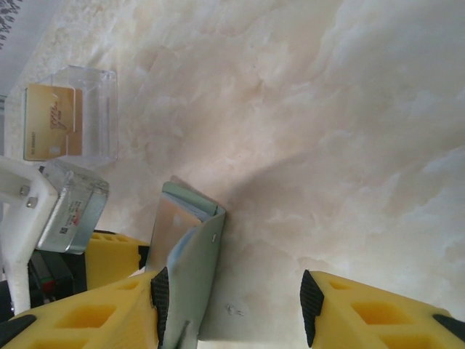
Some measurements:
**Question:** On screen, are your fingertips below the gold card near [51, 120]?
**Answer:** Yes.

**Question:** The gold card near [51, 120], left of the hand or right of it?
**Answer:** Left.

